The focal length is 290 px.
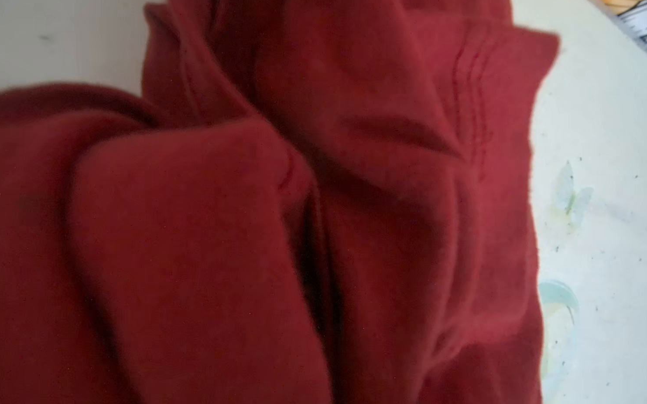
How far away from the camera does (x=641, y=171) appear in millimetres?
239

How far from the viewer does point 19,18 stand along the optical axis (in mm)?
85

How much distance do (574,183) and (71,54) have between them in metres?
0.279

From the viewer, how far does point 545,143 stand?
0.185 metres

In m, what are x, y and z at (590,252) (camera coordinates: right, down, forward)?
(0.199, 0.035, 0.215)

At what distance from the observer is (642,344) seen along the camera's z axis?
260 millimetres

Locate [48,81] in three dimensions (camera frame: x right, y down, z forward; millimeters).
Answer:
(-83, -34, 89)

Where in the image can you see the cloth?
[239,205]

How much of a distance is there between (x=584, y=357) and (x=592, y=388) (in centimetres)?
2.9

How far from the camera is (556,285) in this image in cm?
20.2

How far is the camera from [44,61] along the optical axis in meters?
0.088

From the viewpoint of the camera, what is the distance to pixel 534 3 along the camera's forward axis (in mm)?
171

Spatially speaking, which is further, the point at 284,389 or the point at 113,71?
the point at 113,71

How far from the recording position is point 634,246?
0.795 ft

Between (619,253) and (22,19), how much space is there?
370 millimetres

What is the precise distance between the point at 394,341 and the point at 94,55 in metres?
0.116

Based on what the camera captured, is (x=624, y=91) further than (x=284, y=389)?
Yes
